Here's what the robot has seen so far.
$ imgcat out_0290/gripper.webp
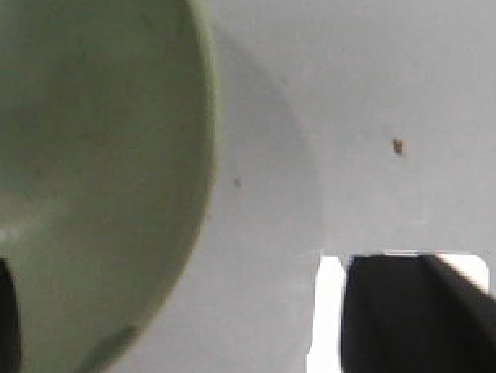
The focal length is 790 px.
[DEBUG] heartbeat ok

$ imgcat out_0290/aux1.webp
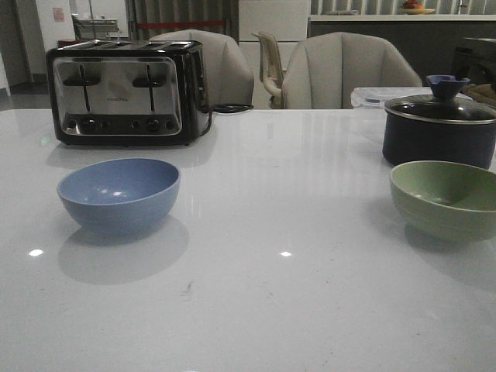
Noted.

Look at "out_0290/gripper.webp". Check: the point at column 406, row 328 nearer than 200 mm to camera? Yes
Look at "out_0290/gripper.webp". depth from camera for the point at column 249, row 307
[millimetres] It's roughly 223 mm from the lens.
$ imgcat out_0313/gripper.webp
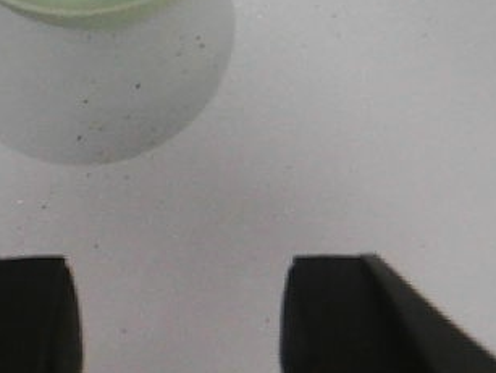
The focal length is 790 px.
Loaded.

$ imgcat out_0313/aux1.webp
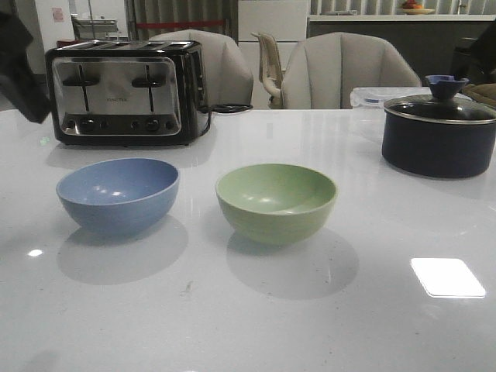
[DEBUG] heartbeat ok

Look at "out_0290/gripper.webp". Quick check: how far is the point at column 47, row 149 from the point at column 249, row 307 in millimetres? I'd say 70 mm.
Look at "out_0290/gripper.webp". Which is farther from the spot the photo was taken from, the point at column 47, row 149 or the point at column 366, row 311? The point at column 47, row 149, I'd say.
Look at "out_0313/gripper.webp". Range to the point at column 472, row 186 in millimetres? Maybe 353 mm.
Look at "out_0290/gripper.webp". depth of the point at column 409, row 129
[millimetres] Close to 217 mm.
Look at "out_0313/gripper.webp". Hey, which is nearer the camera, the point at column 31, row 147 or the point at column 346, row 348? It looks like the point at column 346, row 348 is nearer.
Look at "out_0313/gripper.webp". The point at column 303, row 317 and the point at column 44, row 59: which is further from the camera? It's the point at column 44, row 59.
